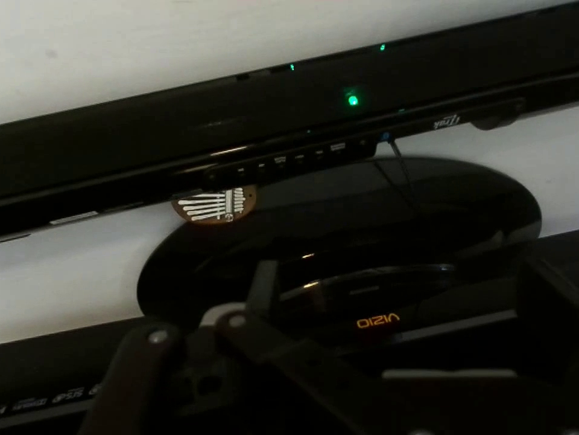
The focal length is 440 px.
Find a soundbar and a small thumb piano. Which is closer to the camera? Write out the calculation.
Soundbar: at (121, 141), depth: about 29.3 cm
Small thumb piano: at (211, 206), depth: about 36.0 cm
Depths: 29.3 < 36.0
Closer to the camera: soundbar
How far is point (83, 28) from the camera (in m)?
0.309
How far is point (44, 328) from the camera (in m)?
0.433
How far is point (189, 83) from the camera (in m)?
0.340
